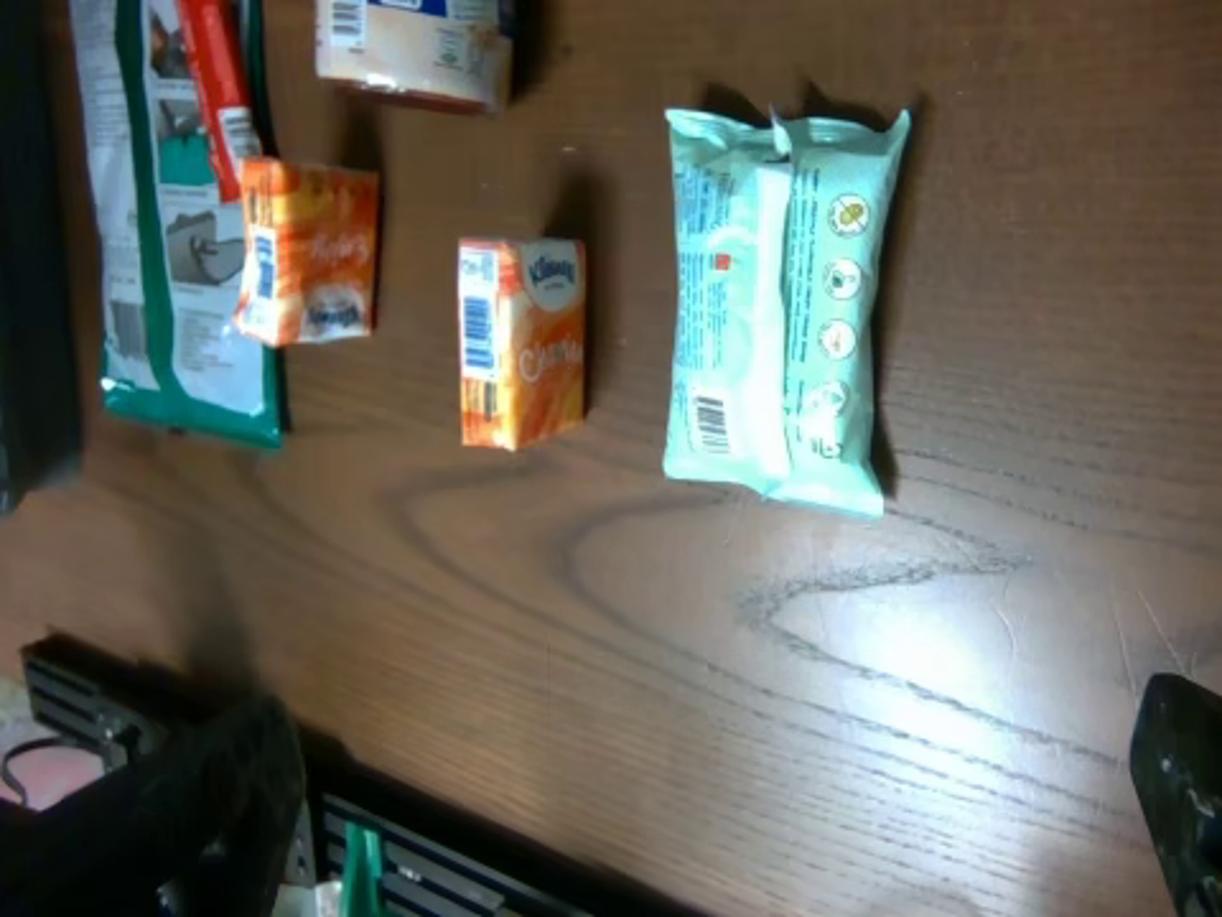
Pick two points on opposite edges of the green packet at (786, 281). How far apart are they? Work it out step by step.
Real span ≈ 12.5 cm
Opposite edges: (784, 499), (789, 122)
Span in the image = sqrt((789 - 784)^2 + (499 - 122)^2) = 377 px
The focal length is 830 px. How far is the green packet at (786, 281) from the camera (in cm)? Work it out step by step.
Distance = focal length * real span / span in the image = 830 * 12.5 / 377 = 27.5 cm
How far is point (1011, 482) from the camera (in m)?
0.27
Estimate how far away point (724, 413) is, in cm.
28.7
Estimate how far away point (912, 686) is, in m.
0.30
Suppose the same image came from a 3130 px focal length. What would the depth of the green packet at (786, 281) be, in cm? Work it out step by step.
Distance = focal length * real span / span in the image = 3130 * 12.5 / 377 = 103.8 cm
